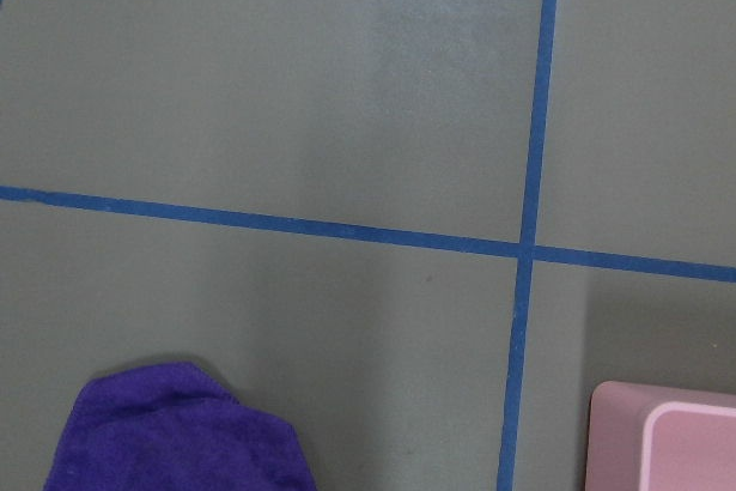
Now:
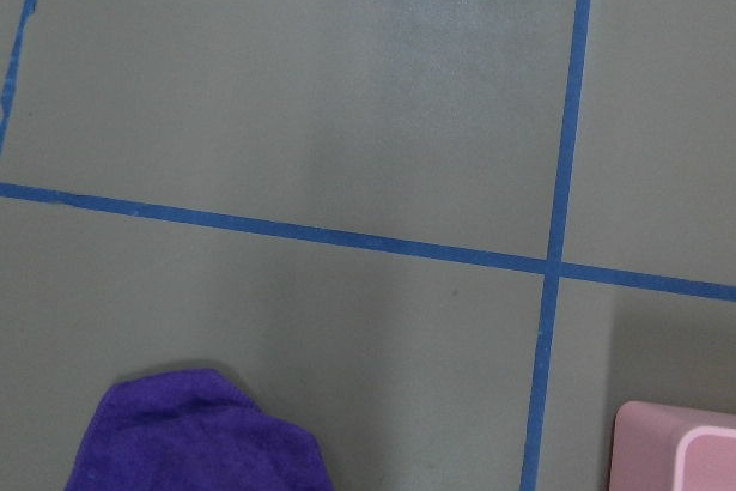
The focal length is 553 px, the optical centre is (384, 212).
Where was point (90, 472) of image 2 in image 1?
[69, 468]
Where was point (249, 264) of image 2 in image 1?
[223, 256]
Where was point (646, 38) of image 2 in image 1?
[614, 20]
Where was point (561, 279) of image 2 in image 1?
[535, 262]
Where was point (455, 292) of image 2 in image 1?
[429, 279]
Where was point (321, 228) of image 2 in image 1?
[294, 218]
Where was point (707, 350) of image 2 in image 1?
[681, 328]
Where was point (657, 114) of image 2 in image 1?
[626, 95]
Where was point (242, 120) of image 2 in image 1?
[212, 112]
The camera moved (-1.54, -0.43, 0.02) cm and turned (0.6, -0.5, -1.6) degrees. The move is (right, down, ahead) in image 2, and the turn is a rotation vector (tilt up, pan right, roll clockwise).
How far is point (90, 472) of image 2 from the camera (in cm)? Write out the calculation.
Match in image 1: (69, 468)
Lens distortion: small
Without the rotation = (69, 468) rotated by (-0.6, 0.5, 1.6) degrees = (67, 465)
Disparity in x = 67 - 90 = -23 px
Pixels from centre = 67 - 384 = -317 px
Depth = (focal length × move right - pixels from centre × move ahead) / disparity = (553 × (-1.54) - (-317) × 0.02) / (-23) = (-851.62 - (-6.34)) / (-23) = -845.28 / (-23) = 36.8 cm
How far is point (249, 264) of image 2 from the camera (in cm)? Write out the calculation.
Match in image 1: (223, 256)
Lens distortion: small
Without the rotation = (223, 256) rotated by (-0.6, 0.5, 1.6) degrees = (227, 257)
Disparity in x = 227 - 249 = -22 px
Pixels from centre = 227 - 384 = -157 px
Depth = (focal length × move right - pixels from centre × move ahead) / disparity = (553 × (-1.54) - (-157) × 0.02) / (-22) = (-851.62 - (-3.14)) / (-22) = -848.48 / (-22) = 38.6 cm
